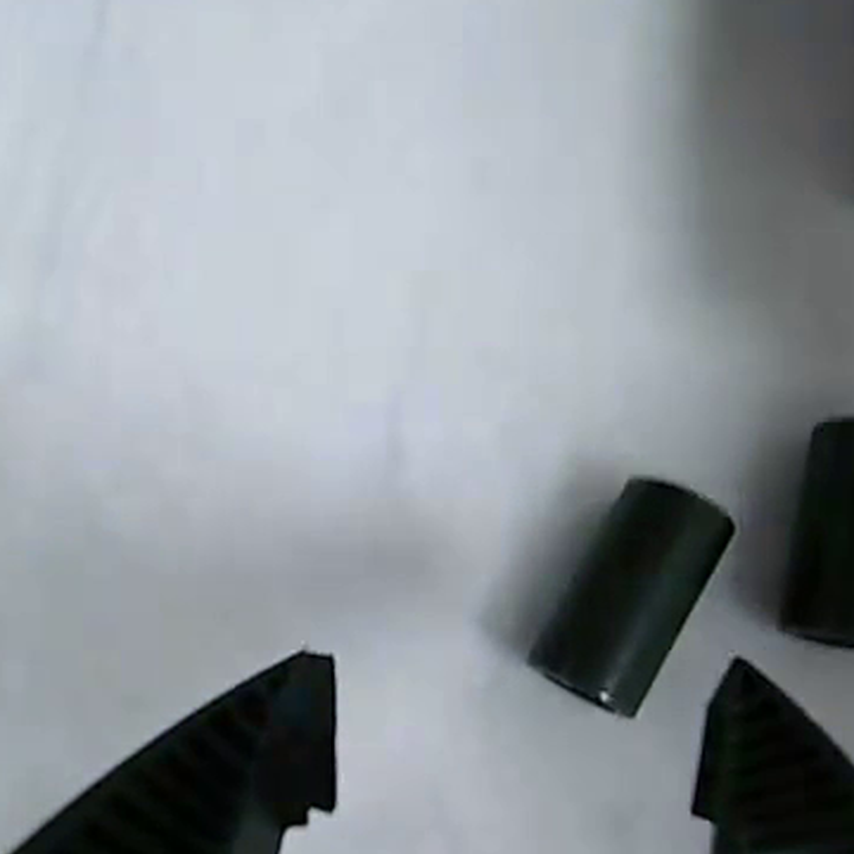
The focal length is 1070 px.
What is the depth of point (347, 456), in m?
0.165
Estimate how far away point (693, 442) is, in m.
0.168
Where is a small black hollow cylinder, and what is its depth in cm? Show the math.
Position in the image: (610, 632)
Endpoints: (577, 694), (687, 492)
Apparent span = sqrt((687 - 577)**2 + (694 - 492)**2) = 230 px
Actual span ~ 3.3 cm
Distance from the camera = focal length * actual span / apparent span = 1070 * 3.3 / 230 = 15.4 cm
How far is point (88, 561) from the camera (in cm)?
16.2
